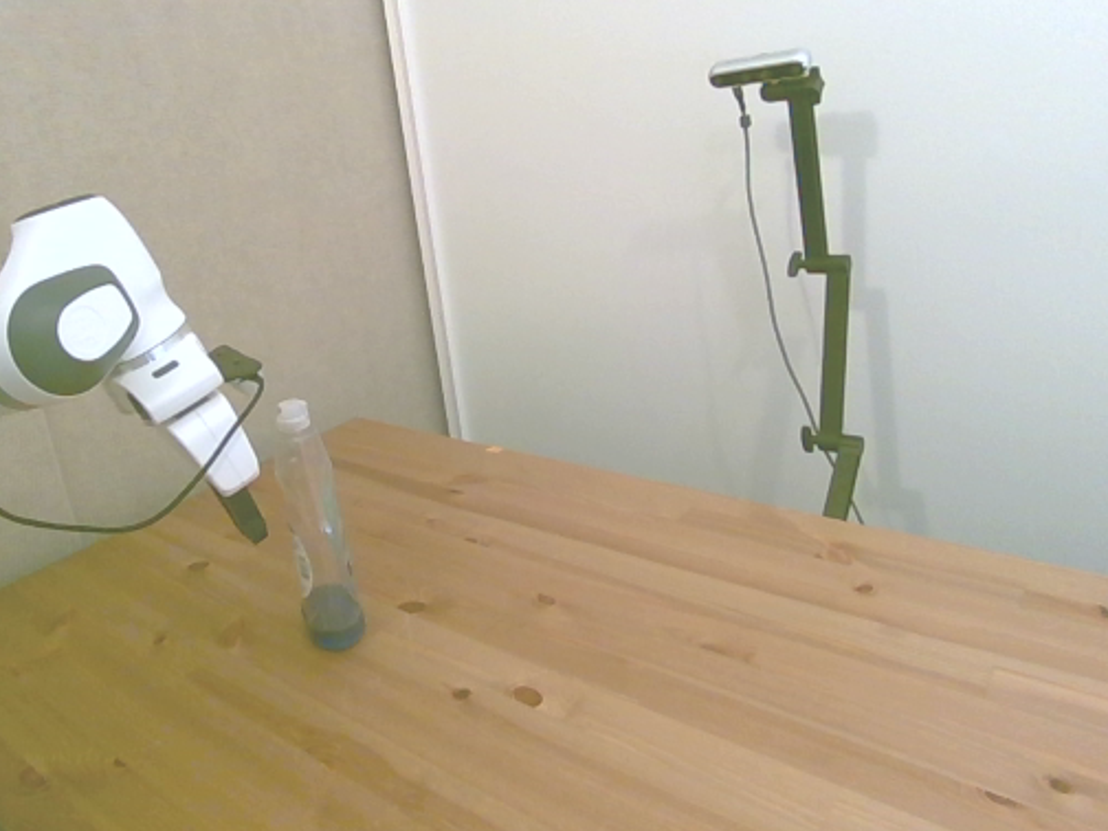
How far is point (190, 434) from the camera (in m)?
0.673
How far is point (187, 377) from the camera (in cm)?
68.0
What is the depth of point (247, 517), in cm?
79.1
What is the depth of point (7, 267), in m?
0.628
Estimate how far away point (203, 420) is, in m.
0.679
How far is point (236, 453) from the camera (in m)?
0.690
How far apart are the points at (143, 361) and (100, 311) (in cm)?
7.7
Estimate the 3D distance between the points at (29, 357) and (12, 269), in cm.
7.8
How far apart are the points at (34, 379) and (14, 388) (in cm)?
2.1
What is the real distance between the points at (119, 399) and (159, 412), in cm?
6.7
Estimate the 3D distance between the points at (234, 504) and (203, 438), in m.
0.125
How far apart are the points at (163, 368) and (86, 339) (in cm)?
8.7
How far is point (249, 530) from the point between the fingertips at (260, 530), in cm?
2.0
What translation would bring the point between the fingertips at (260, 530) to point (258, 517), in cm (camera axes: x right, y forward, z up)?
0.3, -1.8, 1.6
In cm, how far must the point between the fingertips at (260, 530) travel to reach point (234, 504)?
5.2
